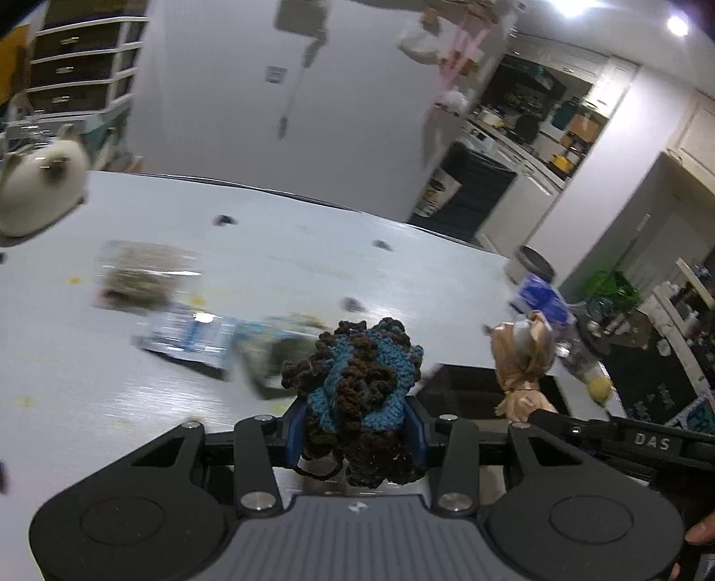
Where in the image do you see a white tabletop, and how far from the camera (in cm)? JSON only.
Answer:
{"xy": [367, 267], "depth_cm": 49.6}

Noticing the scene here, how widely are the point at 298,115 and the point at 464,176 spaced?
2.366 ft

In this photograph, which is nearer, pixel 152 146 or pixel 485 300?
pixel 485 300

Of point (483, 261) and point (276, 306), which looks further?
point (483, 261)

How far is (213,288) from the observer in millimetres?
359

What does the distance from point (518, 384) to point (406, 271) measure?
34.7 centimetres

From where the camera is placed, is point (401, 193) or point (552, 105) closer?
point (401, 193)

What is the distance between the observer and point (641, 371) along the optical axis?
3.996 feet

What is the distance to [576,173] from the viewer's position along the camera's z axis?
1574 millimetres

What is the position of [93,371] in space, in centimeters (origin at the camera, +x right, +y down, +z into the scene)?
(-24.6, 4.2, 23.8)

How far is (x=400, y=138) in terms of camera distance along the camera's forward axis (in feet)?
3.455

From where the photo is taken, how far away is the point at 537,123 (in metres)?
2.312

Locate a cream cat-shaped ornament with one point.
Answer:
(38, 188)

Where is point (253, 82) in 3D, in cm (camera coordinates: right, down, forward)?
(-32.8, -77.8, 81.4)

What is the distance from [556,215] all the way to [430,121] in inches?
48.74

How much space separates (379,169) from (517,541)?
49.81 inches

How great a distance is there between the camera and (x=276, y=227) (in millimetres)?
480

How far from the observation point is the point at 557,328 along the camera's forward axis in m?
0.557

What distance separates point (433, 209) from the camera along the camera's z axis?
1358mm
